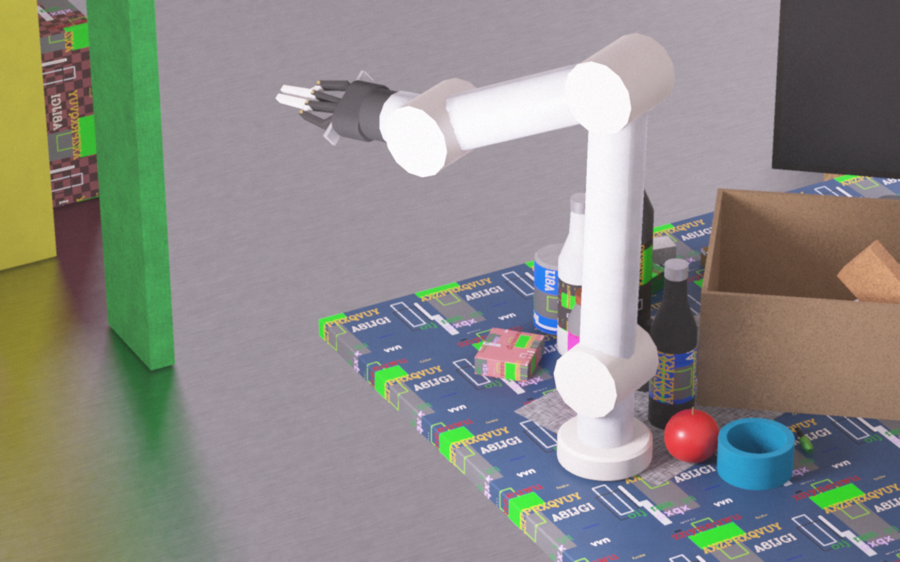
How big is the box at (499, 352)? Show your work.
Real span ≈ 8.2 cm
Edge pixels: (478, 349), (539, 359)
Span in pixels = √((539 - 478)² + (359 - 349)²) = 62 px
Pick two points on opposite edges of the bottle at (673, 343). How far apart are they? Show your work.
Real span ≈ 5.3 cm
Edge pixels: (654, 343), (696, 345)
Span in pixels = √((696 - 654)² + (345 - 343)²) = 42 px
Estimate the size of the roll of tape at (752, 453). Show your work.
Real span ≈ 9.4 cm
Edge pixels: (718, 452), (793, 455)
Span in pixels = √((793 - 718)² + (455 - 452)²) = 75 px
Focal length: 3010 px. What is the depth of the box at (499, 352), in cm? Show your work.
Depth = focal length × real span / span in pixels = 3010 × 8.2 / 62 = 398.1 cm
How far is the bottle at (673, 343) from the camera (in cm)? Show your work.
Depth = focal length × real span / span in pixels = 3010 × 5.3 / 42 = 379.8 cm
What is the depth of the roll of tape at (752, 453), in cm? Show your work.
Depth = focal length × real span / span in pixels = 3010 × 9.4 / 75 = 377.3 cm
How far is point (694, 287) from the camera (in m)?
4.251
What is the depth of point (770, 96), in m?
6.599
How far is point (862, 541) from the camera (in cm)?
368.8
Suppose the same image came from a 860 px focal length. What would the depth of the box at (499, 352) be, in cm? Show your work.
Depth = focal length × real span / span in pixels = 860 × 8.2 / 62 = 113.7 cm
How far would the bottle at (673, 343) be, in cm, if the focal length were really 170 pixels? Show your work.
Depth = focal length × real span / span in pixels = 170 × 5.3 / 42 = 21.5 cm
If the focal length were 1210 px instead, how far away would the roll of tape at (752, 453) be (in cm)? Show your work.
Depth = focal length × real span / span in pixels = 1210 × 9.4 / 75 = 151.7 cm
